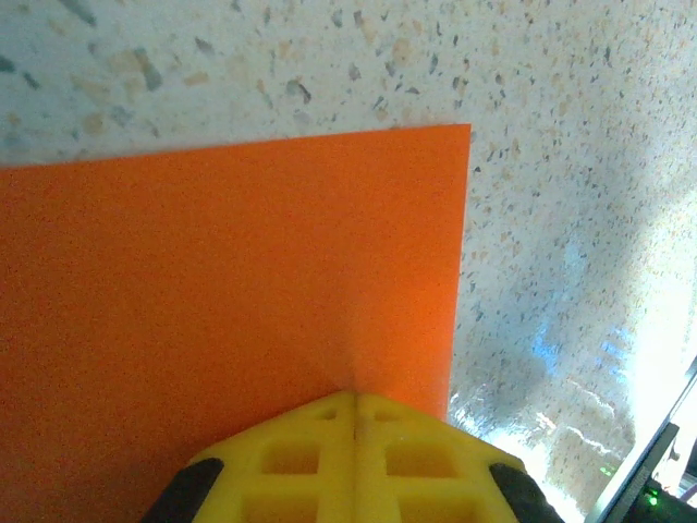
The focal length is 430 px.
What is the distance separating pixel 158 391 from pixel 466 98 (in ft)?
0.27

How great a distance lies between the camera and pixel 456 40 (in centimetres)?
8.4

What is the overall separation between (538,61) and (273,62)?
0.245 ft

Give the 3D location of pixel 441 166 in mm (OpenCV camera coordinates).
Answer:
(20, -20, 91)

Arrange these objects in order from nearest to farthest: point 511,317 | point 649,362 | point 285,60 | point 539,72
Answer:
1. point 285,60
2. point 539,72
3. point 511,317
4. point 649,362

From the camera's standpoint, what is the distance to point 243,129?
0.06m

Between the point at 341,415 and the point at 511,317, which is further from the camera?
the point at 511,317

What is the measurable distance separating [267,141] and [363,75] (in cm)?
2.1

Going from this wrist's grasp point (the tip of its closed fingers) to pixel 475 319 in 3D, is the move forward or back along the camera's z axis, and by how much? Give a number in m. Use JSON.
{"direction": "forward", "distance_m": 0.025}

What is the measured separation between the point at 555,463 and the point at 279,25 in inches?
9.02

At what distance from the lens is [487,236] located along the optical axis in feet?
0.36

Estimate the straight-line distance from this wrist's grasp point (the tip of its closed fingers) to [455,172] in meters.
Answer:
0.06

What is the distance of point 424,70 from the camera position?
0.08m

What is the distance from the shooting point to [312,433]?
7.2 centimetres

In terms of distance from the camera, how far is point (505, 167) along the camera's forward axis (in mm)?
107

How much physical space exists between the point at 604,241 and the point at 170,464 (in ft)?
0.55

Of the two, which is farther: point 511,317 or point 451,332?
point 511,317

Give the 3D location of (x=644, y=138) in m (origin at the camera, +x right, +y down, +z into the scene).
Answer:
(0.116, -0.048, 0.164)

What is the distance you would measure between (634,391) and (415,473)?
27.7cm

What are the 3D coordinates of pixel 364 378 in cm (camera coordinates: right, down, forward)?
(0.4, 2.6, 9.4)

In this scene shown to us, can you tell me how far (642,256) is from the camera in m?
0.21

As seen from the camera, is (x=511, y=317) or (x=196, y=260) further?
(x=511, y=317)

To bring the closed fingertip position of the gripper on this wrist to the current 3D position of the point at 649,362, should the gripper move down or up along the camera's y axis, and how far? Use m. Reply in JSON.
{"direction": "down", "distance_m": 0.035}

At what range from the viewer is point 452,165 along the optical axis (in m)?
0.09

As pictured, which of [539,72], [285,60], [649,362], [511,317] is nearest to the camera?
[285,60]

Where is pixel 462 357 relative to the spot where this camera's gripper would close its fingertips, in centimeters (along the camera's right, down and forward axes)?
(3.1, -0.7, 2.7)

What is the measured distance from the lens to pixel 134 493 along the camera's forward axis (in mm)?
69
